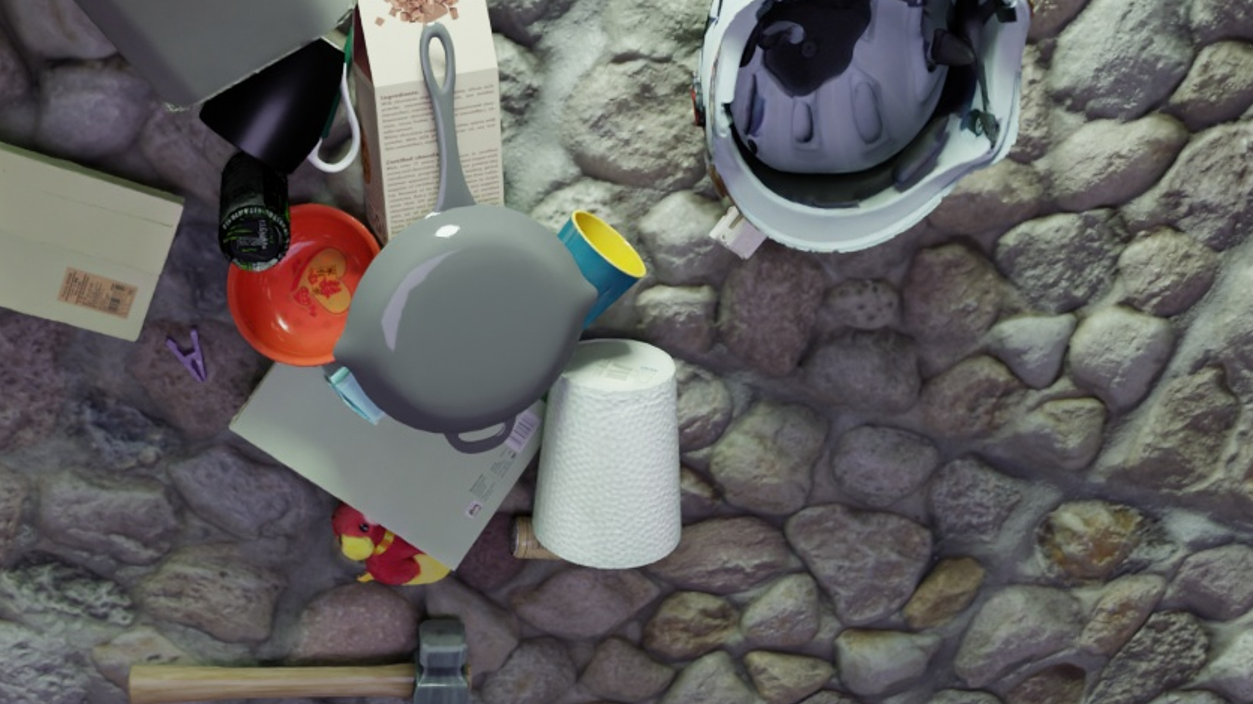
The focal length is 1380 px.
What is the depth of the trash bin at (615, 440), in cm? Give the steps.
Opposite edges: (607, 338), (607, 570)
True size ≈ 20.1 cm
Apparent size = 570 - 338 = 232 px
Depth = focal length × true size / apparent size = 1380 × 20.1 / 232 = 119.6 cm
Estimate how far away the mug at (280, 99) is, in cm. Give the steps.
Opposite edges: (208, 128), (343, 54)
True size ≈ 11.6 cm
Apparent size = √((343 - 208)² + (128 - 54)²) = 154 px
Depth = focal length × true size / apparent size = 1380 × 11.6 / 154 = 103.9 cm
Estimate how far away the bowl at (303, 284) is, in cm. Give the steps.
Opposite edges: (328, 205), (263, 356)
True size ≈ 13.2 cm
Apparent size = √((328 - 263)² + (356 - 205)²) = 164 px
Depth = focal length × true size / apparent size = 1380 × 13.2 / 164 = 111.1 cm
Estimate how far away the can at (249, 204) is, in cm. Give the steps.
Opposite edges: (256, 158), (251, 270)
True size ≈ 8.5 cm
Apparent size = √((256 - 251)² + (270 - 158)²) = 112 px
Depth = focal length × true size / apparent size = 1380 × 8.5 / 112 = 104.7 cm
